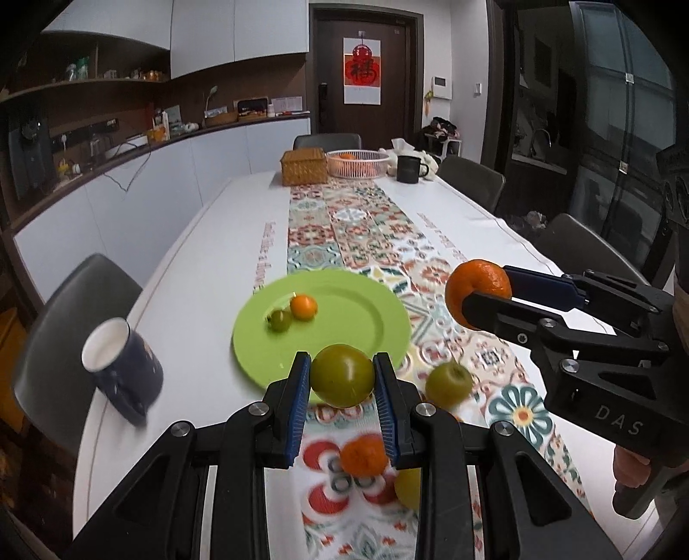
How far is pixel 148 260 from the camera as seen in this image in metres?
1.05

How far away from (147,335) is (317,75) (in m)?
2.34

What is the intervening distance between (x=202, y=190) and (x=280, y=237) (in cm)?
164.6

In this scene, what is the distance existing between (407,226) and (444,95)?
2.07 meters

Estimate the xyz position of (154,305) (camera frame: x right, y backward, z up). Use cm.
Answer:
(-32.6, -37.8, -2.1)

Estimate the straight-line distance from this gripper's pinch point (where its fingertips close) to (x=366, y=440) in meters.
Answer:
0.11

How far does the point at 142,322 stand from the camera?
345 mm

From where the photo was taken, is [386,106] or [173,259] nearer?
[173,259]

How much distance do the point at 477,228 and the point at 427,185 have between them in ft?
1.16

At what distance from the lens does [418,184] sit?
2.875 feet

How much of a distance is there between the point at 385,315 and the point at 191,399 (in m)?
0.26

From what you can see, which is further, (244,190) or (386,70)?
(386,70)

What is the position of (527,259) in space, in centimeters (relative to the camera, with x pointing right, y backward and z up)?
(42.0, -48.8, 7.5)

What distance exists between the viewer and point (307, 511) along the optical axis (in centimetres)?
16.9

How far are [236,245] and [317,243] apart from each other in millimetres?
175

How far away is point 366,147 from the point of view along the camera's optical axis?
217.2cm

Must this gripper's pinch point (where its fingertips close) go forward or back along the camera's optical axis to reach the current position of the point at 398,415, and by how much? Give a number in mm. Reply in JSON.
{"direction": "back", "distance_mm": 48}

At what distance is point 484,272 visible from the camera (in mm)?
131

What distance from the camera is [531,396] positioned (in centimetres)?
24.2

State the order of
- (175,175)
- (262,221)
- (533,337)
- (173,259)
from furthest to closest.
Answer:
(175,175) > (262,221) > (173,259) > (533,337)

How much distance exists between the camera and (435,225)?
23.28 inches

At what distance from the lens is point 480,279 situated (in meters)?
0.13

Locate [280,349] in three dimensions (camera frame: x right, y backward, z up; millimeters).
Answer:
(-73, -308, -68)

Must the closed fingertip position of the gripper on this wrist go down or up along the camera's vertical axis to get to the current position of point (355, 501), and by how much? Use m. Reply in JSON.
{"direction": "down", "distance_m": 0.146}

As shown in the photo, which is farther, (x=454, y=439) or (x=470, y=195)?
(x=470, y=195)

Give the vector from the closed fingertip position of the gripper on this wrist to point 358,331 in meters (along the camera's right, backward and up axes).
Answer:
(0.021, -0.199, -0.013)

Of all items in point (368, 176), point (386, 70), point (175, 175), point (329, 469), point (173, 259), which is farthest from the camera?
point (386, 70)
